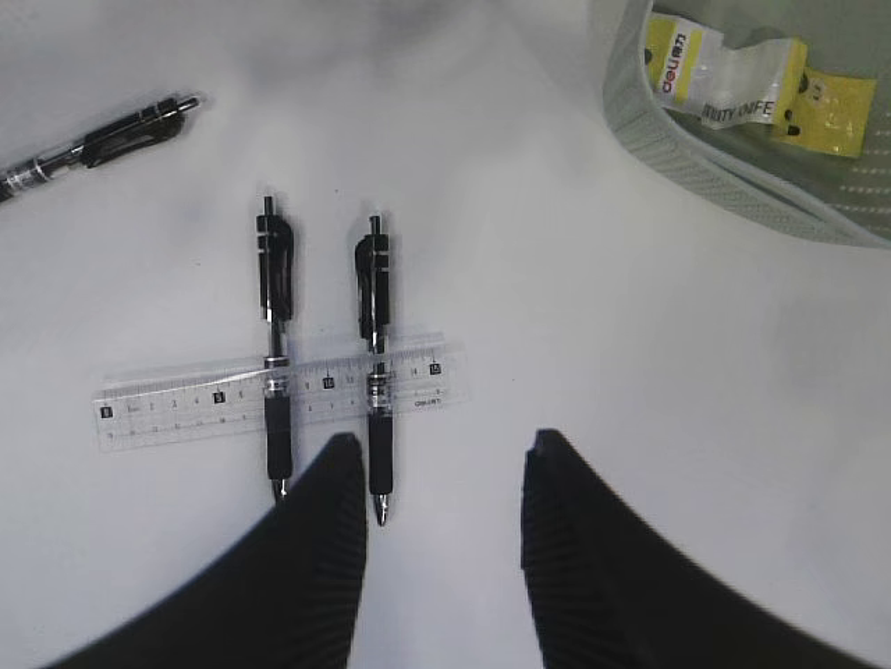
tcp to the waste paper @ (738, 87) along the approach axis, how far
232 mm

The waste paper @ (738, 87) sits on which side of the fingers, left or right?
right

In the gripper's frame of reference, is the waste paper @ (738, 87) up or down from the jaws' axis, and how much?
34 mm up

